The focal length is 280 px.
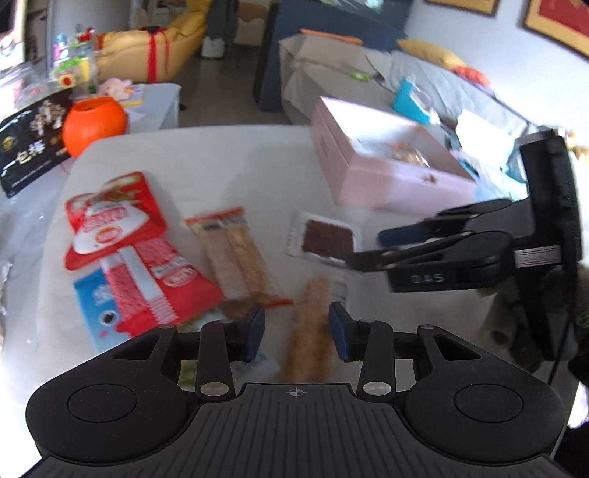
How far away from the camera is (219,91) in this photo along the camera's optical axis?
2.07m

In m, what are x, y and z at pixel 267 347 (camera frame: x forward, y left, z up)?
(0.166, 0.018, -0.067)

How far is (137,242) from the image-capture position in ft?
0.61

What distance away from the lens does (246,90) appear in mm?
2172

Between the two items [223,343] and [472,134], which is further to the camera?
[472,134]

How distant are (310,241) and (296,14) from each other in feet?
5.98

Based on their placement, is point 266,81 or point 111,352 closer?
point 111,352

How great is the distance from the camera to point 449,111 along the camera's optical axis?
1.12 metres

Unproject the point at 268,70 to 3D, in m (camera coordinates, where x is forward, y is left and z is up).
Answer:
(1.628, 0.191, 1.192)

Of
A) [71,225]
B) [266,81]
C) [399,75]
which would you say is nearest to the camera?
[71,225]

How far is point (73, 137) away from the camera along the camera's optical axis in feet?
1.24

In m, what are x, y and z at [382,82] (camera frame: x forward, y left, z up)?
(1.509, -0.561, 1.041)

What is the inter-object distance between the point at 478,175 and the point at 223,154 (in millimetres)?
759

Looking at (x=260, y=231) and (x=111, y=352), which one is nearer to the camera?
(x=111, y=352)

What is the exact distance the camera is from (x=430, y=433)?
0.04m

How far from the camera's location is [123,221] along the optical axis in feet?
0.63

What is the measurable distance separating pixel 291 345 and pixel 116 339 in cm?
11.0

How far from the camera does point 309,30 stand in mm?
1399

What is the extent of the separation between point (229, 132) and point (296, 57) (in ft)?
4.49

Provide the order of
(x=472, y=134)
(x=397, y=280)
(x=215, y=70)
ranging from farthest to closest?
(x=215, y=70), (x=472, y=134), (x=397, y=280)

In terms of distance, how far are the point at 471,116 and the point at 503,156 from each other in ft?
0.72

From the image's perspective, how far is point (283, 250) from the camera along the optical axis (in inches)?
9.50

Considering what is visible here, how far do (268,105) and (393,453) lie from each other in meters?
2.08
